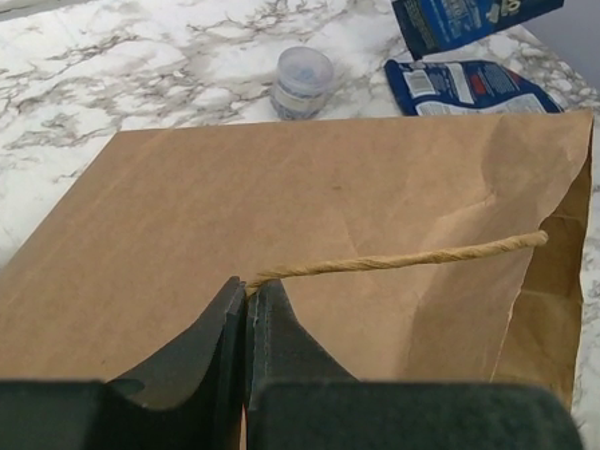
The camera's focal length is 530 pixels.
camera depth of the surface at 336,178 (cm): 24.4
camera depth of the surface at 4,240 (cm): 41.5
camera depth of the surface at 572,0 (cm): 74.2
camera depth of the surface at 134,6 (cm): 60.3
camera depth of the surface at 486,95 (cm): 64.7
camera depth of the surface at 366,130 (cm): 26.5
